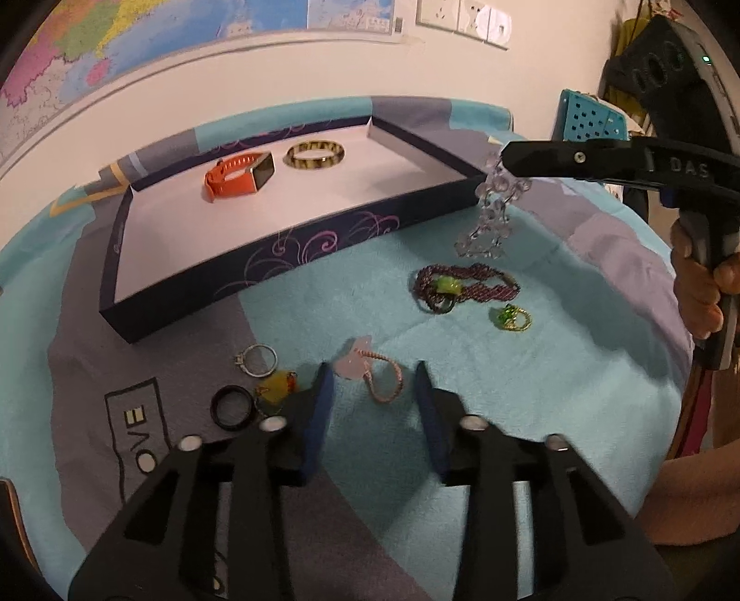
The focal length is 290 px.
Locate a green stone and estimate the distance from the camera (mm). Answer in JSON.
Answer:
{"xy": [458, 289], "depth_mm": 159}

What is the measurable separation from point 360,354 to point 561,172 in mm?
135

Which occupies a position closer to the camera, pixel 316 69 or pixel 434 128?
pixel 316 69

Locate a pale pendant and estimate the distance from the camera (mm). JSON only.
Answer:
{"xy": [370, 370], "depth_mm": 133}

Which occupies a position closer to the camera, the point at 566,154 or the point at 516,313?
the point at 566,154

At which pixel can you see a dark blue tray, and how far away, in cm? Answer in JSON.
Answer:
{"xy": [259, 272], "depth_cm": 15.6}

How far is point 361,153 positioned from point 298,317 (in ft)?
0.725

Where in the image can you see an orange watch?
(235, 178)

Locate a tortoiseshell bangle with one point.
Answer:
(314, 155)

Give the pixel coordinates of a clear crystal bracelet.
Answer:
(493, 212)

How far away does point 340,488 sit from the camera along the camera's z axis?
0.316 ft

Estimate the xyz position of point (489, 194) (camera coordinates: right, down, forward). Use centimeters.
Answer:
(6.3, -5.5, 13.5)

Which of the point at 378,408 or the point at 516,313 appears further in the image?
the point at 516,313

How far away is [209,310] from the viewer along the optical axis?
0.147 m

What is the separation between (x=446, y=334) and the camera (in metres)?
0.148

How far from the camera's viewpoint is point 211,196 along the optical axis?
0.207m

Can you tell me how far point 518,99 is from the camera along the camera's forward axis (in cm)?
49.5

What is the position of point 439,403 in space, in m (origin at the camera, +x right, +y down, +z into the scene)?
(0.022, 0.035, 0.089)

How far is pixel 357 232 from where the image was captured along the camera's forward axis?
0.179 m

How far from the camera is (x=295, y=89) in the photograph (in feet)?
0.984

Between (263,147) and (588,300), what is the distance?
0.340m

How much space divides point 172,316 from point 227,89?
306 mm

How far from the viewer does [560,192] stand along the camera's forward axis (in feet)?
0.952
